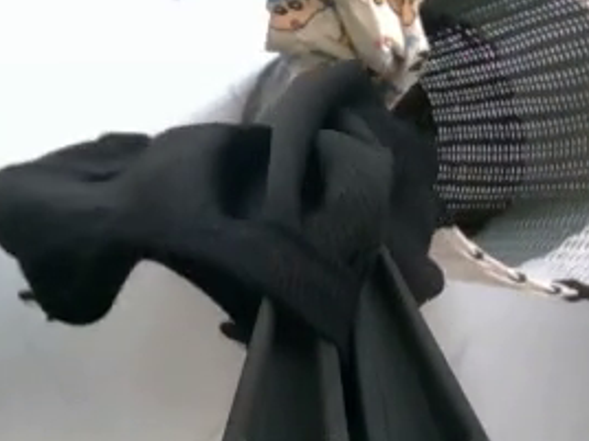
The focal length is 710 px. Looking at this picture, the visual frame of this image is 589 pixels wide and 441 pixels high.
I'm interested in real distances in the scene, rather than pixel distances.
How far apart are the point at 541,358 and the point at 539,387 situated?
4.9 cm

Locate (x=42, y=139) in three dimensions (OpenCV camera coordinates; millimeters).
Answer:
(-302, -97, 850)

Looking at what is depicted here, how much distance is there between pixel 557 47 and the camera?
34.30 inches

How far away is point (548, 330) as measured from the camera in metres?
1.21

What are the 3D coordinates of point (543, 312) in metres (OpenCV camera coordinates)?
(0.421, 0.157, 1.209)

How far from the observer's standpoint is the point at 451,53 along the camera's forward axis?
964mm

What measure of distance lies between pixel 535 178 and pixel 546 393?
450 mm

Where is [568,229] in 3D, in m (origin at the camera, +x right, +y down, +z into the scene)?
(0.313, 0.011, 0.825)

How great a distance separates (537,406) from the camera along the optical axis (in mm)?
1209

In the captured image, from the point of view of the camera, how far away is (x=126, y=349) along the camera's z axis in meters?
0.90

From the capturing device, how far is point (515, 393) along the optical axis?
1.19 m

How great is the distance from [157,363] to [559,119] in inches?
23.80

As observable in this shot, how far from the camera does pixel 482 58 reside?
0.95 meters

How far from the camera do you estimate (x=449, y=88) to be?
101.4 cm

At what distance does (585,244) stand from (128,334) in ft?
1.81

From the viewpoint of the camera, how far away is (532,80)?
0.93m
